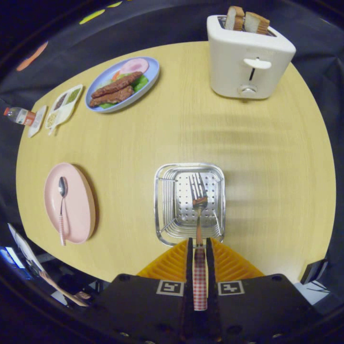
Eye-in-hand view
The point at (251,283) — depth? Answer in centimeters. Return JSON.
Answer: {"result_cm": 5.3}
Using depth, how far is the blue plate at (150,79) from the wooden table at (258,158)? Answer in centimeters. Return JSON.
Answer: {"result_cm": 30.3}
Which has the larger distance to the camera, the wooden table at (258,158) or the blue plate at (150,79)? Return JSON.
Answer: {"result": "blue plate"}
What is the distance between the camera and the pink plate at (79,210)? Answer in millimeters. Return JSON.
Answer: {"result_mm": 307}
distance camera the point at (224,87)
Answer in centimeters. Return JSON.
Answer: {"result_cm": 22.1}
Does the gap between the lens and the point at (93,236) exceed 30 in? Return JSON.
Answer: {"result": false}
